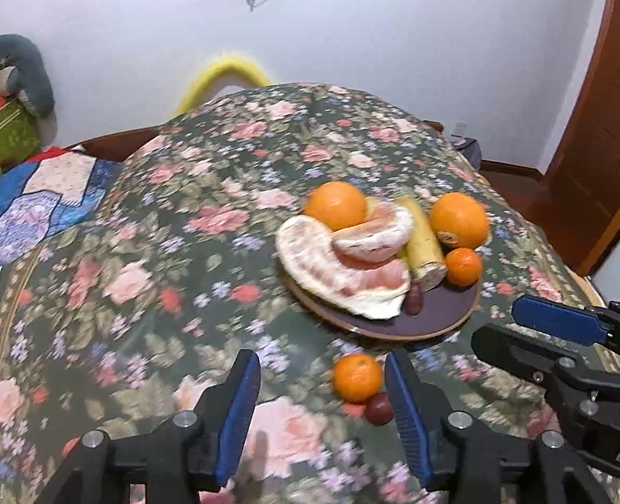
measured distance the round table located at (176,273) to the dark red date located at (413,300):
200 mm.
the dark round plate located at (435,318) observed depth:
253 mm.
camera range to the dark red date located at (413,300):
260 mm.
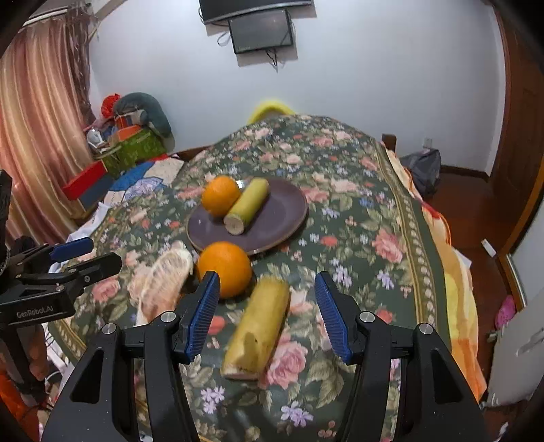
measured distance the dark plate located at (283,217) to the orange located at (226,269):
140 mm.
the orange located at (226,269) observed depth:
211 mm.
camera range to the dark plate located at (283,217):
320 mm.
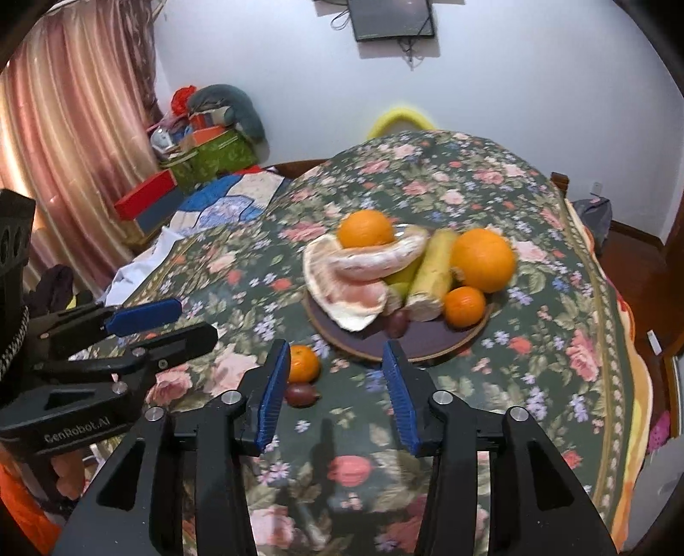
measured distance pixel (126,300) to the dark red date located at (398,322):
472 mm.
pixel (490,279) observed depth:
199 mm.
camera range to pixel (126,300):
385 mm.
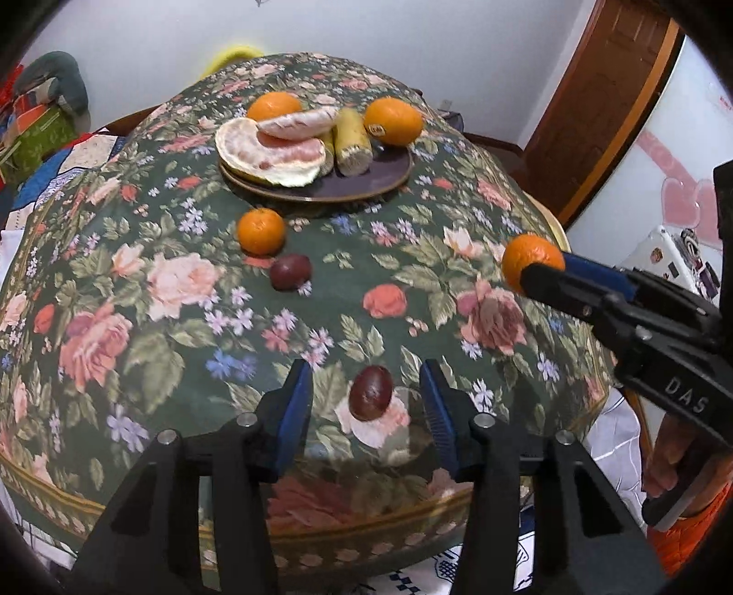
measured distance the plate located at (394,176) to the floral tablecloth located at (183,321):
212 mm.
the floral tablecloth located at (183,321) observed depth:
137 mm.
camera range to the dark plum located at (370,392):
122 mm.
